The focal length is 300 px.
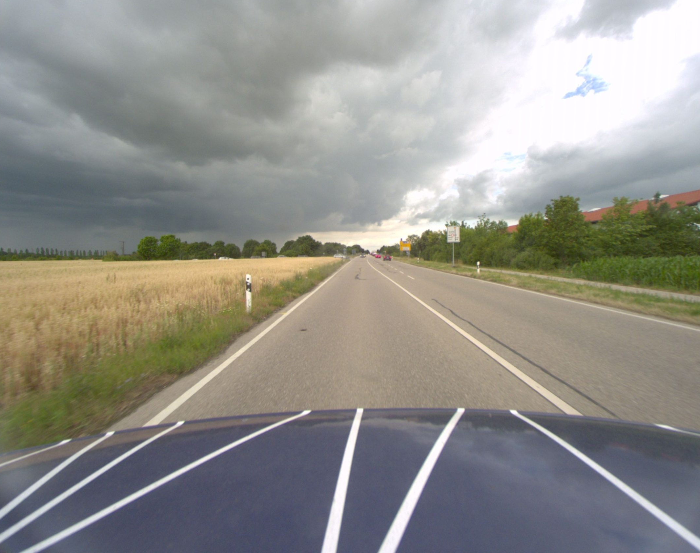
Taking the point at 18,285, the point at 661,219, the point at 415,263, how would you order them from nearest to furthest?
the point at 18,285
the point at 661,219
the point at 415,263

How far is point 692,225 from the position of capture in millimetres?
26278

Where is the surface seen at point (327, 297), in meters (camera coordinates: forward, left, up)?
(11.83, 0.85, -0.82)

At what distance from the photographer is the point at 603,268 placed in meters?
17.6

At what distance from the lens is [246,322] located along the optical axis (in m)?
7.26

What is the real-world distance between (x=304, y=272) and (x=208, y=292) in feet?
34.0

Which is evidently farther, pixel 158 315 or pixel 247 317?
pixel 247 317

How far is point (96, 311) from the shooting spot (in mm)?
5969

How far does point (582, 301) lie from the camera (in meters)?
9.26

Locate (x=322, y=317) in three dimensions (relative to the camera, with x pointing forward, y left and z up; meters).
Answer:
(8.21, 0.71, -1.08)

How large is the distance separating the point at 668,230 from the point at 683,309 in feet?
86.5

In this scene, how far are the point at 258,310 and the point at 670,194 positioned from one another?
6210 centimetres

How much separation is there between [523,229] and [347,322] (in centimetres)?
2973

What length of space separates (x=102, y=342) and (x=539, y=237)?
3102 cm

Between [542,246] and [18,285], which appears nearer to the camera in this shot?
[18,285]

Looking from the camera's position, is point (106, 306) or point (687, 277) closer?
point (106, 306)

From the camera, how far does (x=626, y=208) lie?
84.2 feet

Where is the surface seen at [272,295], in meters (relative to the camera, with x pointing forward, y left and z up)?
(10.61, 2.69, -0.62)

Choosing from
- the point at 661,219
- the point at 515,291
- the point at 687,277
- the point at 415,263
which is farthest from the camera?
the point at 415,263

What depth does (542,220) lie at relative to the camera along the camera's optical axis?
30098 millimetres

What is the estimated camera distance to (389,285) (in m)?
15.3

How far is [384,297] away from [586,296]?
22.2 feet

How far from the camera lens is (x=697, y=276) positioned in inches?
462
